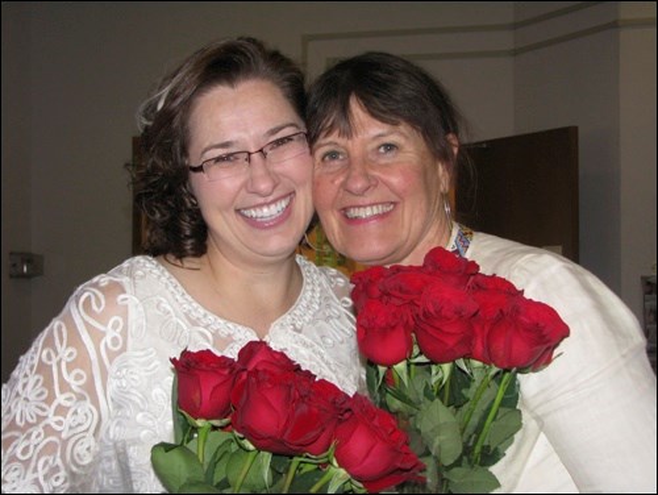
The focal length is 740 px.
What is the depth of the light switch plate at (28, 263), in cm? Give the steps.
Endpoints: (8, 265), (43, 265)
Physical span ≈ 20.6 cm
Span in the image = 43 − 8 = 35 px
Depth = focal length × physical span / span in the image = 740 × 20.6 / 35 = 435.5 cm
